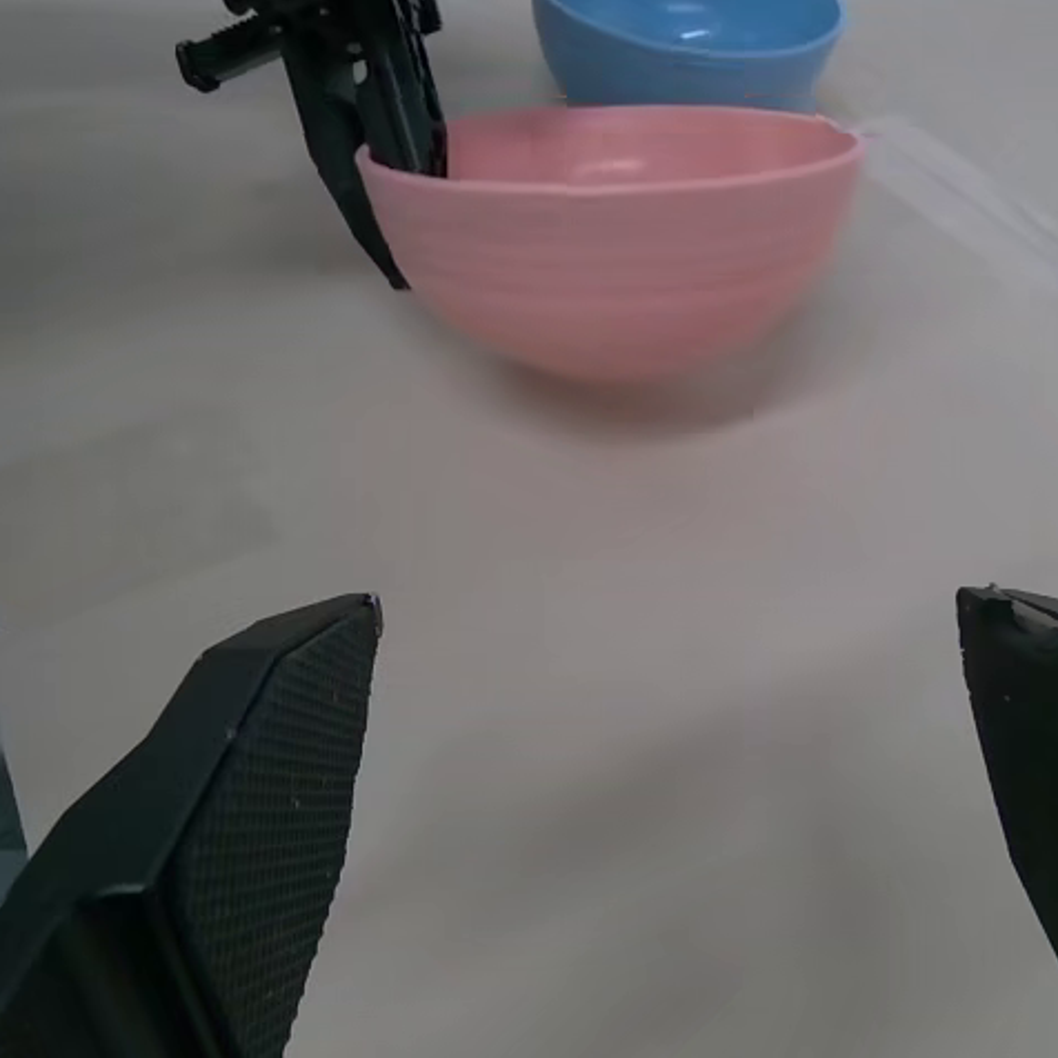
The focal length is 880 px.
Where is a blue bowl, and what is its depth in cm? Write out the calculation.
Position in the image: (619, 47)
Endpoints: (543, 52), (830, 52)
Apparent size = 830 − 543 = 287 px
Real size ≈ 11.1 cm
Depth = focal length × real size ÷ apparent size = 880 × 11.1 ÷ 287 = 34.0 cm
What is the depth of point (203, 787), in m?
0.06
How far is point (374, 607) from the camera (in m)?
0.10
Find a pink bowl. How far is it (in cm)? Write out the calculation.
Position in the image: (703, 263)
Endpoints: (390, 243), (832, 243)
Apparent size = 832 − 390 = 442 px
Real size ≈ 11.9 cm
Depth = focal length × real size ÷ apparent size = 880 × 11.9 ÷ 442 = 23.7 cm
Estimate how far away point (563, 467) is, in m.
0.26
